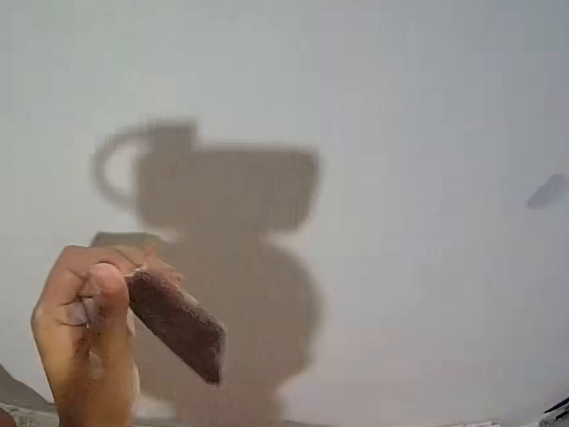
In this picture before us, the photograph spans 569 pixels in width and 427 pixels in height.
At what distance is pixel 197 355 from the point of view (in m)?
0.20

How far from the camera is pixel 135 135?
0.22m

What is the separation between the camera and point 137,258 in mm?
178

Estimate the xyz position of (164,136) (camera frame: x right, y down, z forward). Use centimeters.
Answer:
(-7.1, -4.8, 22.8)

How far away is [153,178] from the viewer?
0.24 meters

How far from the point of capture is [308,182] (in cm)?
26.3

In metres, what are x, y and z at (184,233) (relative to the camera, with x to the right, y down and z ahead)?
(-0.072, 0.014, 0.279)

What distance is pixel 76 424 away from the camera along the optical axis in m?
0.17

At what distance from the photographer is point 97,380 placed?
6.53 inches

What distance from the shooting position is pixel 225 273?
1.042ft

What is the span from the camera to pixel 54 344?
0.17 m
